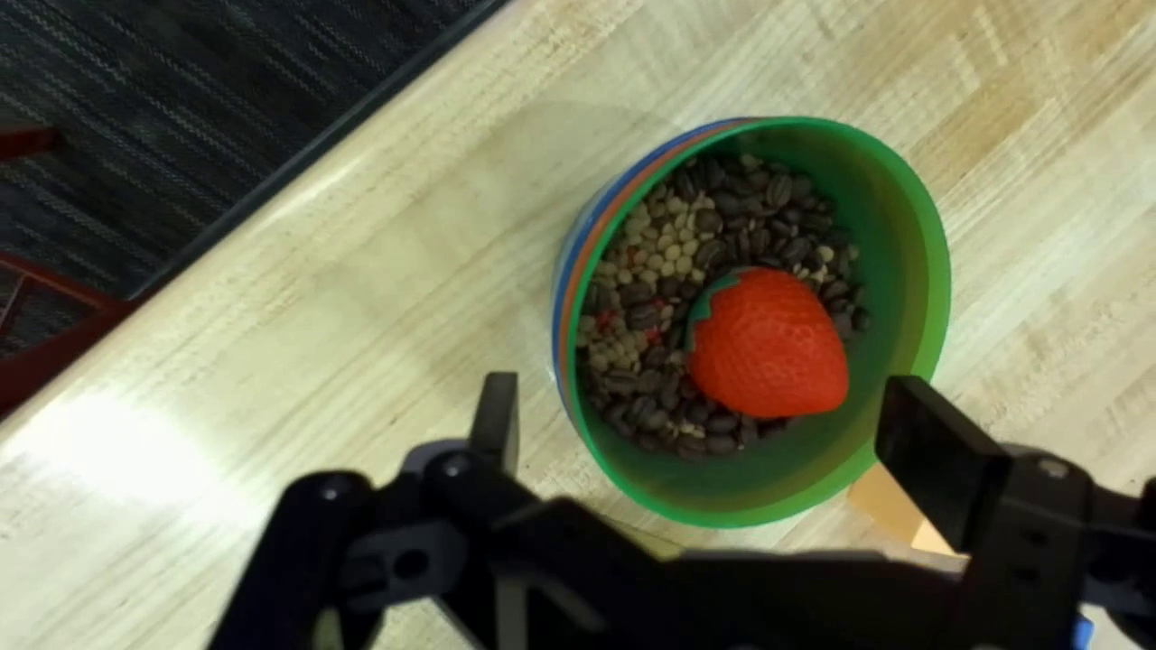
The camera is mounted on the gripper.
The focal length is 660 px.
Moving sideways, through which edge could the red strawberry @ 767,348 leave the frame only after the longer trip: right or left? Answer: Left
Once the photo is flipped top to bottom, which side of the frame holds the round green plastic bowl @ 890,243, left or right? Answer: Right
